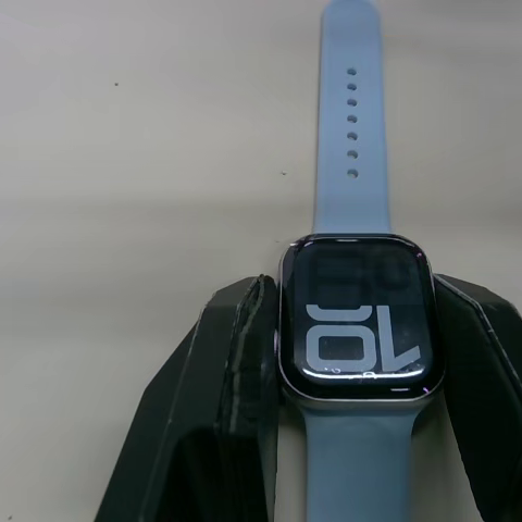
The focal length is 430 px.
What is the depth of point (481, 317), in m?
0.072
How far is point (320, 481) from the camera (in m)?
0.082
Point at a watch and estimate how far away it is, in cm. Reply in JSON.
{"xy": [358, 318], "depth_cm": 8.9}
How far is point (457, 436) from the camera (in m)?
0.080
